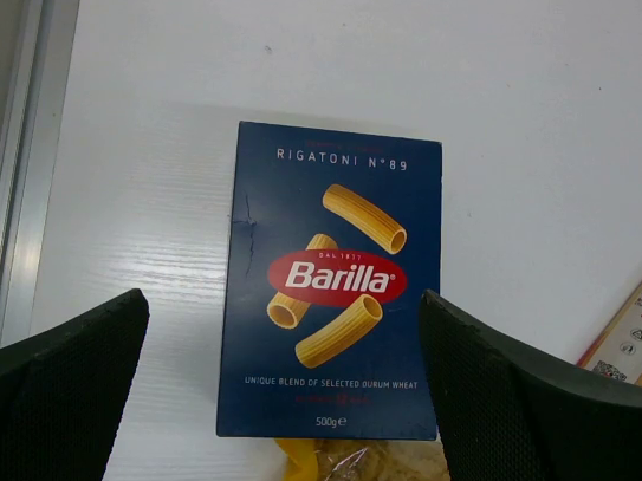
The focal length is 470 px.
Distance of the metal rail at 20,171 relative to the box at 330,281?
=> 254 mm.
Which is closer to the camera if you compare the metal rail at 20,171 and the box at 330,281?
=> The box.
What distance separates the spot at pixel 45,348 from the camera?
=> 92 mm.
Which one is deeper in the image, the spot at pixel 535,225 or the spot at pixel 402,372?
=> The spot at pixel 535,225.
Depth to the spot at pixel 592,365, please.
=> 382 mm.
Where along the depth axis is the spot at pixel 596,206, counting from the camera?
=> 417 mm.
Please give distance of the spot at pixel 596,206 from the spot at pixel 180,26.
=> 386 mm.
